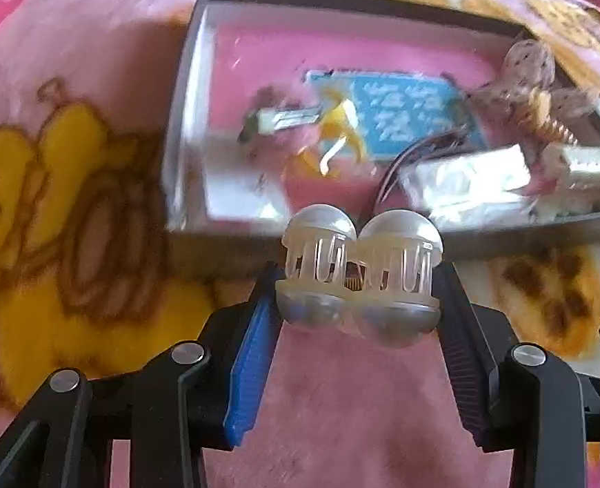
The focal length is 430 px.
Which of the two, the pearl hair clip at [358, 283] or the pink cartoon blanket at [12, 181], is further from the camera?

pink cartoon blanket

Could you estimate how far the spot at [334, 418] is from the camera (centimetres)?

17.5

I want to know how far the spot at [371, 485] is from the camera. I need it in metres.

0.163

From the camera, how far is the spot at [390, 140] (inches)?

10.2

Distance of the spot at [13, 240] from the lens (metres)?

0.181

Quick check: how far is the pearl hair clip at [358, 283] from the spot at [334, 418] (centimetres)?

9.5

